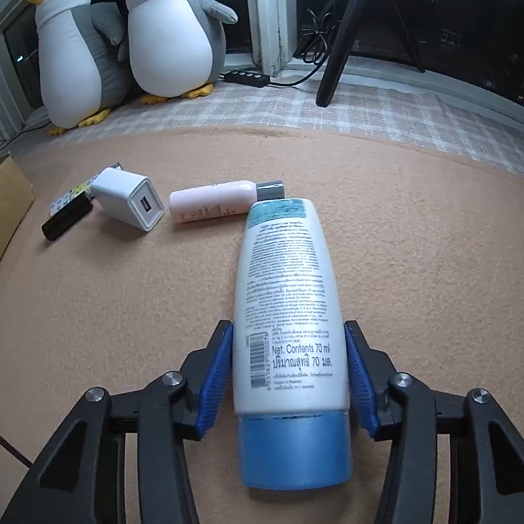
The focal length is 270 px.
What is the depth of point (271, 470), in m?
0.071
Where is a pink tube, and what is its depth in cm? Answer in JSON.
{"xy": [215, 204], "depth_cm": 15.6}
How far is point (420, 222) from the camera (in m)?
0.164
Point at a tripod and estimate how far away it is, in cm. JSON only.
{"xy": [342, 34], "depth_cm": 20.1}
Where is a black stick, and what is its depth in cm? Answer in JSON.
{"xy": [64, 219], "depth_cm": 16.7}
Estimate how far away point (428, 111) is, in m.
0.257
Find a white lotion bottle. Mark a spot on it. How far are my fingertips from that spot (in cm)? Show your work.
Where the fingertips would meet: at (289, 332), depth ≈ 12.9 cm
White lotion bottle: at (287, 285), depth ≈ 10.9 cm
Forward = object depth − fingertip depth = 10.9 − 12.9 = -2.0 cm
Right of the fingertips ≈ -0.1 cm
Down from the fingertips ≈ -2.5 cm
Distance = √(forward² + right² + down²) = √((-2.0)² + (-0.1)² + (-2.5)²) = 3.2 cm
